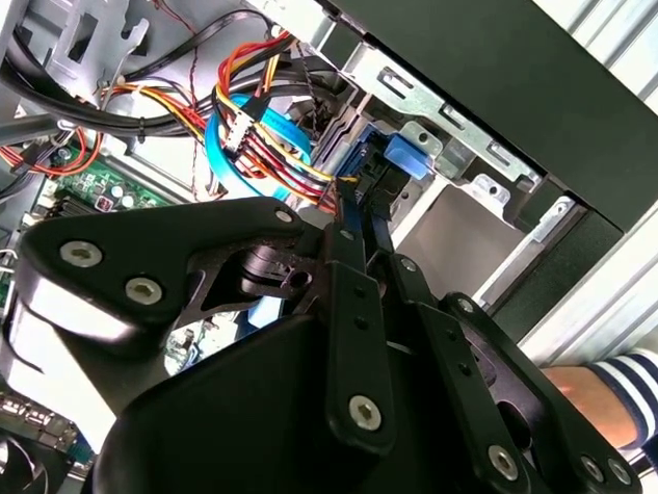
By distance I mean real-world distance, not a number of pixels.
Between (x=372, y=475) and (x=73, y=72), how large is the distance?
0.863ft

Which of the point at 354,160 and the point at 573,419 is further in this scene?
the point at 354,160

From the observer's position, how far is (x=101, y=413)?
0.217 feet

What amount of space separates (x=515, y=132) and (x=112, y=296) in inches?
5.20

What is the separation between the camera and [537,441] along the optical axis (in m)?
0.089

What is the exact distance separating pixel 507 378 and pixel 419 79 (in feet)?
0.315

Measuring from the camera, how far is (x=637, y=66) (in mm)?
301

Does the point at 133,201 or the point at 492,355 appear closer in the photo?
the point at 492,355

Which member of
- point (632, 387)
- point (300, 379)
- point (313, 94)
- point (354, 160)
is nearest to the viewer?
point (300, 379)

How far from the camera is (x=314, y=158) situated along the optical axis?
20.7 cm

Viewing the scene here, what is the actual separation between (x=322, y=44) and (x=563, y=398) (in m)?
0.122

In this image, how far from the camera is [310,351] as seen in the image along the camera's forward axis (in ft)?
0.271

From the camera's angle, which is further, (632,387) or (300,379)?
(632,387)

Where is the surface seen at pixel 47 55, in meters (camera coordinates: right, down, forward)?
(-0.186, -0.127, 0.268)

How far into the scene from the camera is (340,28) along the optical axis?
13.0cm

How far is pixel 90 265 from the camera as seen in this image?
69 mm

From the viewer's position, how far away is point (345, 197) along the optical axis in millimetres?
148

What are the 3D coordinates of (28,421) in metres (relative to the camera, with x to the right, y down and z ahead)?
(-0.255, 0.148, 0.345)

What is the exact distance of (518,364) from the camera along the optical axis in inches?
4.05

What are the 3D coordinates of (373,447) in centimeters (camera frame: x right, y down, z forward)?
(0.7, 2.9, 6.0)

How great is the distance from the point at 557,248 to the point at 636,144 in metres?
0.044

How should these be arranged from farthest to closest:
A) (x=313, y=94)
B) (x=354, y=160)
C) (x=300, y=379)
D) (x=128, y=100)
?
(x=128, y=100), (x=313, y=94), (x=354, y=160), (x=300, y=379)

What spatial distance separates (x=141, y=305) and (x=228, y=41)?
0.845 feet
